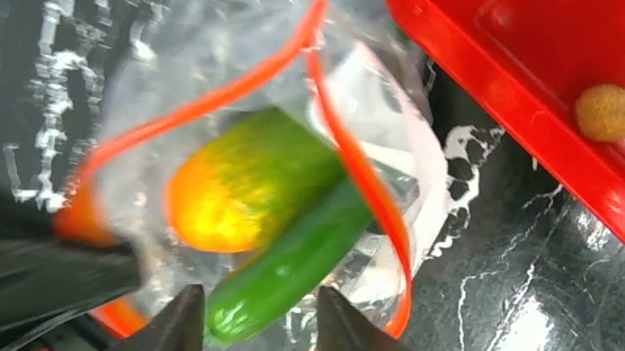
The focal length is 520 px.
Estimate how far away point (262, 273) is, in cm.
22.7
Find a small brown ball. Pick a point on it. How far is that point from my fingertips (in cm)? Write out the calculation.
Where the fingertips would meet: at (259, 299), depth ≈ 14.9 cm
Small brown ball: at (606, 108), depth ≈ 20.2 cm
Forward = object depth - fingertip depth = 20.2 - 14.9 = 5.3 cm
Right of the fingertips ≈ 13.7 cm
Down from the fingertips ≈ -6.9 cm
Straight-line distance = √(forward² + right² + down²) = √(5.3² + 13.7² + (-6.9)²) = 16.2 cm
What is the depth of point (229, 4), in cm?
30.9
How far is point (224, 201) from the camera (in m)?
0.246
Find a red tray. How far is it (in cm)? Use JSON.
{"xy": [541, 7], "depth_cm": 22.4}
